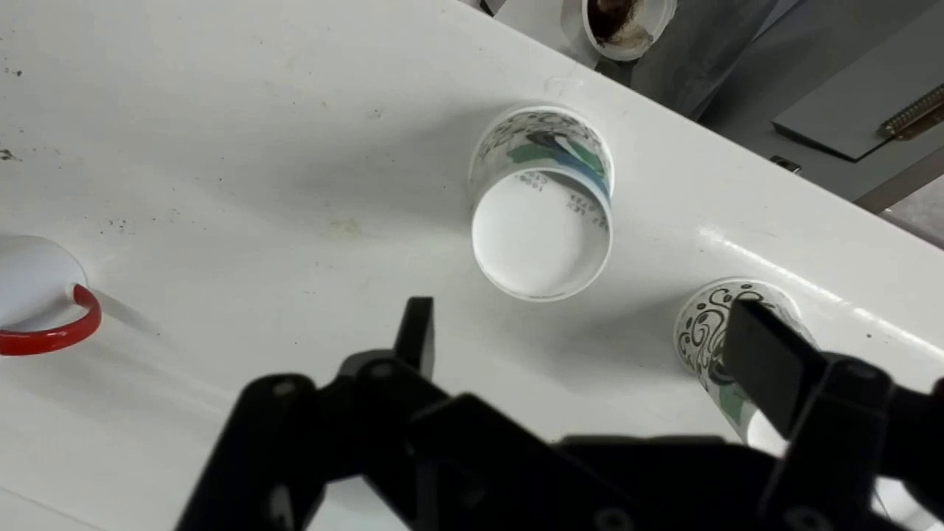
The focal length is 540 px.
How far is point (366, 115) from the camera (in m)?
0.366
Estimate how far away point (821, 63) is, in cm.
62.2
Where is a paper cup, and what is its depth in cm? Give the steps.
Position in the image: (542, 161)
Edges: (472, 202), (610, 202)
Size in pixels = 610 - 472 = 138 px
Real size ≈ 6.4 cm
Depth = focal length * real size / size in pixels = 540 * 6.4 / 138 = 25.0 cm
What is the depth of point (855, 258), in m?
0.369
